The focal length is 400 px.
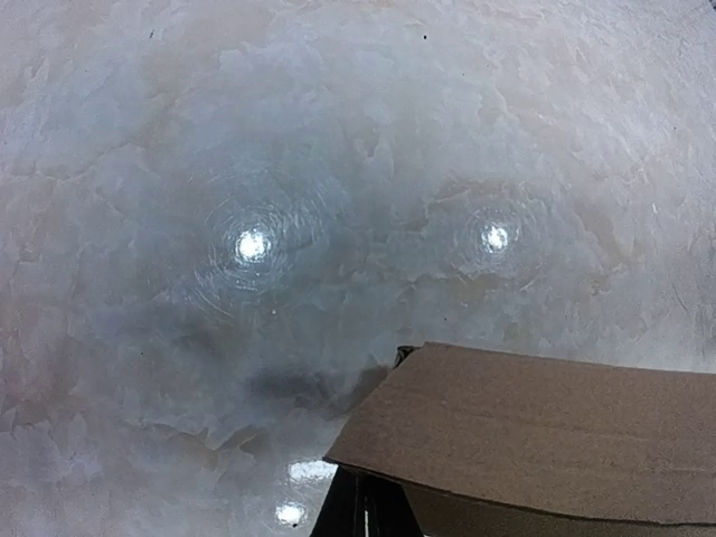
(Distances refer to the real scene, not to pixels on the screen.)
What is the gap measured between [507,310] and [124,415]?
193 millimetres

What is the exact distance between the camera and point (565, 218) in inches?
8.42

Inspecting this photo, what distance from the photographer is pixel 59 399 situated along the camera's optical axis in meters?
0.140

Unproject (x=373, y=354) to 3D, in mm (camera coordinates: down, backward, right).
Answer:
(38, -177, 6)

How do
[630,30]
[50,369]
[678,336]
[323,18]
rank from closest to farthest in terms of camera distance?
1. [50,369]
2. [323,18]
3. [678,336]
4. [630,30]

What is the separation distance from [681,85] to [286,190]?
422mm

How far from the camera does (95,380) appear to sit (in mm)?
146

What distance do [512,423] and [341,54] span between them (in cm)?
19.6

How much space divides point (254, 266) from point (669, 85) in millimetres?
415

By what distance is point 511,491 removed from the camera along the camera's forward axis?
6.8cm

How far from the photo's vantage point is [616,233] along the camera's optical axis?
224 mm

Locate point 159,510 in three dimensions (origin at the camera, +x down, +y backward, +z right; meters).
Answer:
(0.112, -0.143, -0.093)

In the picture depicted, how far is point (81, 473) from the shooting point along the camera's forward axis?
0.448 feet

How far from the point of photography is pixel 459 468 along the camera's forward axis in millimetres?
75

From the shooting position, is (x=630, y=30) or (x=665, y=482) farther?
(x=630, y=30)

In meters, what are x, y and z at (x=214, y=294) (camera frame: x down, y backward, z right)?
(0.011, -0.165, -0.063)

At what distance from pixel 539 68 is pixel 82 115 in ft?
0.929

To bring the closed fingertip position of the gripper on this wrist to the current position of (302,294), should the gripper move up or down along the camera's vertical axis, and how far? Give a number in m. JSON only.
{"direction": "up", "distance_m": 0.039}

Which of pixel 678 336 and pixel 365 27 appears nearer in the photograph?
pixel 365 27

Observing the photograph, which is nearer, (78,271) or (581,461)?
(581,461)

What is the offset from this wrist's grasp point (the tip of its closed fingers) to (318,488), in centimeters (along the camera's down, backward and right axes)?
(5.0, -6.8, -2.0)

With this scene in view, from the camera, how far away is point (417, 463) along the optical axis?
0.077 metres

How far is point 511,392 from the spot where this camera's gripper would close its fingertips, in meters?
0.043

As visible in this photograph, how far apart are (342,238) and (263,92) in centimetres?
8.6

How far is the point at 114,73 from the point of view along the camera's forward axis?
16.5 cm

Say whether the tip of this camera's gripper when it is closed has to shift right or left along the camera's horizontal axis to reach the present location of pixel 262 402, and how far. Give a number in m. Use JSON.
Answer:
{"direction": "left", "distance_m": 0.044}

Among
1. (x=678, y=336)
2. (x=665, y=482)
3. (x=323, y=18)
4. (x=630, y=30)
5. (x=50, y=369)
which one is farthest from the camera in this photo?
(x=630, y=30)
